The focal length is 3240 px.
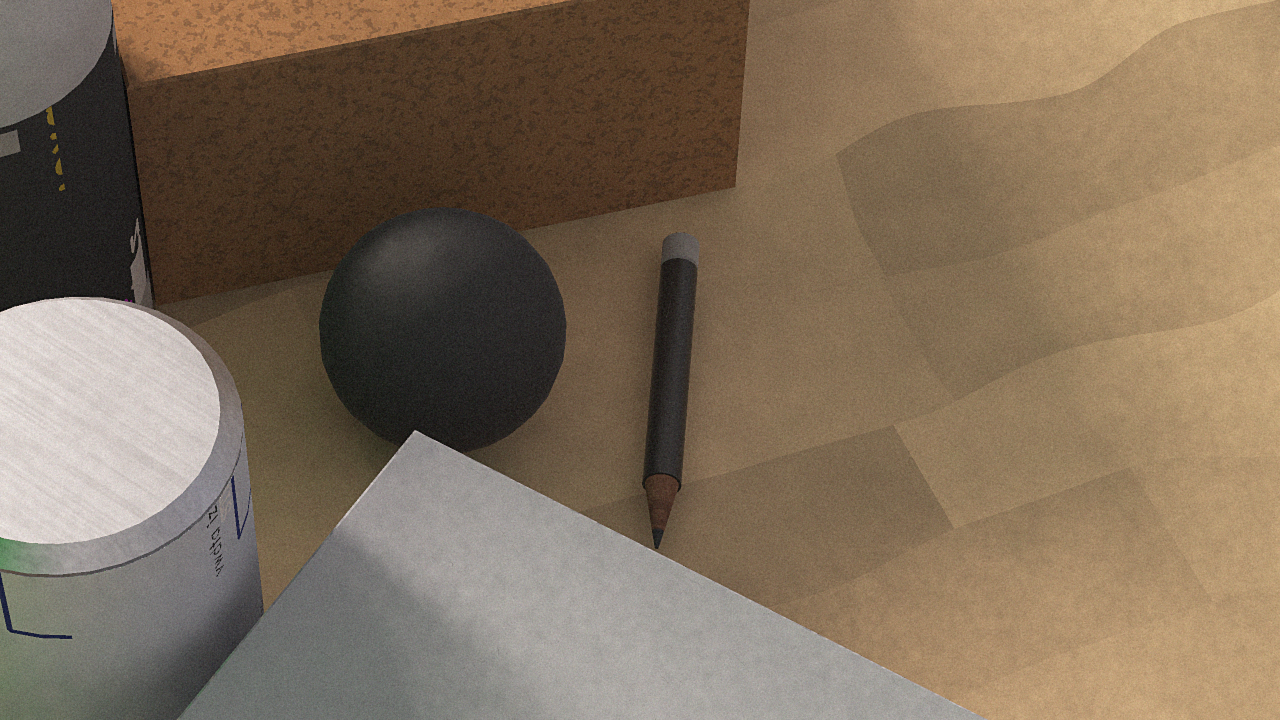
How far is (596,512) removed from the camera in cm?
74.9

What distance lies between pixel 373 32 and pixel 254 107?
3.2 cm

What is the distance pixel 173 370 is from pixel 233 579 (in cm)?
4.3

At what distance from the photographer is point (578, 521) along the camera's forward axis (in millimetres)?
637

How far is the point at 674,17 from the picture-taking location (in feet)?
2.487

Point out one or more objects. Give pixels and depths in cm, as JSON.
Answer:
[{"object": "ball", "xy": [442, 329], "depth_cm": 71.6}]

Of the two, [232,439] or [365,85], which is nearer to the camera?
[232,439]

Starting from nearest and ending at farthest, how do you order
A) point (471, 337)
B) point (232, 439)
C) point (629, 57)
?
point (232, 439) < point (471, 337) < point (629, 57)

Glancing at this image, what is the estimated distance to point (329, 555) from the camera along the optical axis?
0.630 meters

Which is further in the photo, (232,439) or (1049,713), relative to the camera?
(1049,713)

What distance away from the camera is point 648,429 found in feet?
2.481

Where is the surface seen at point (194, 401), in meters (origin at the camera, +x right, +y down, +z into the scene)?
(-0.084, 0.008, 0.612)

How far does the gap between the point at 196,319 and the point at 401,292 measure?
0.083 m

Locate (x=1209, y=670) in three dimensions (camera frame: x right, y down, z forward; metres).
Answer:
(0.128, 0.070, 0.726)

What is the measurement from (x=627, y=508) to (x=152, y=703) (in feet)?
0.506

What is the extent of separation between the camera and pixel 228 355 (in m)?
0.775

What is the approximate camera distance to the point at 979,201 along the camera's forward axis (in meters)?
0.813

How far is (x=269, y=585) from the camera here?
2.406ft
